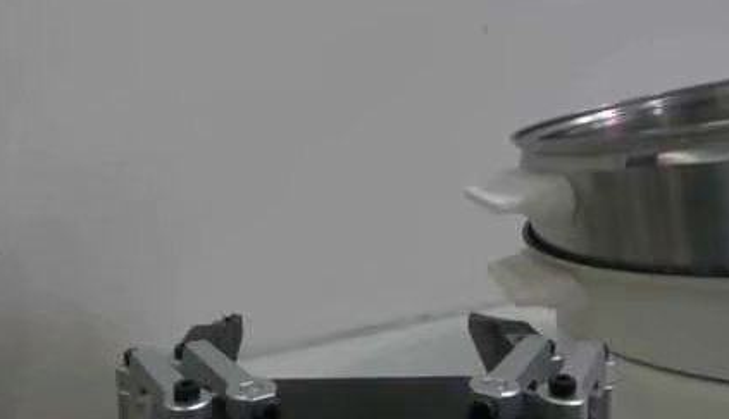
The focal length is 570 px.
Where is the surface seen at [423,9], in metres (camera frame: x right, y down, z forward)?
(0.066, -0.229, 0.647)

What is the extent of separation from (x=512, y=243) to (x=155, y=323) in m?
0.450

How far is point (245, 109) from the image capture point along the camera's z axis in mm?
660

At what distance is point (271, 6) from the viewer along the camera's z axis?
64.2cm

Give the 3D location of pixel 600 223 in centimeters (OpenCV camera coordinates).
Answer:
(12.7, 0.7, 31.3)

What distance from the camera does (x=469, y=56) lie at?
65.7cm

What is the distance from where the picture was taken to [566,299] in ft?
1.111

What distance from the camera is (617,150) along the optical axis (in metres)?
0.289

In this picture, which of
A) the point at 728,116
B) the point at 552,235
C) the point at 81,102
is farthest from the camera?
the point at 81,102

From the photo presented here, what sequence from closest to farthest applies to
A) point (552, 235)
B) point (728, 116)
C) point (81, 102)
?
1. point (552, 235)
2. point (728, 116)
3. point (81, 102)

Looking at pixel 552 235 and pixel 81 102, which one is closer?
pixel 552 235

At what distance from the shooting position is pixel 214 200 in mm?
676

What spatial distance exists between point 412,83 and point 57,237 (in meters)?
0.471

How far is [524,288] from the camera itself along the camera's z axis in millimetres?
356

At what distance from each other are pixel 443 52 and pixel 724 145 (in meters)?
0.433

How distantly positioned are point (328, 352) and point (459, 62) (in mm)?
365

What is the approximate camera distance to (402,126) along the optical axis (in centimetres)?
66.9

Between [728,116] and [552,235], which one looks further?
[728,116]

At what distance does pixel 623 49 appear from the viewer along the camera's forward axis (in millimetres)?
660

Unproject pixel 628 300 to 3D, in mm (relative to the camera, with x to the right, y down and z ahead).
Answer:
(140, 48, 311)

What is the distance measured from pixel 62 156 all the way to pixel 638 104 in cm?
62.4

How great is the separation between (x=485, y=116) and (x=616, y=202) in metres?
0.384
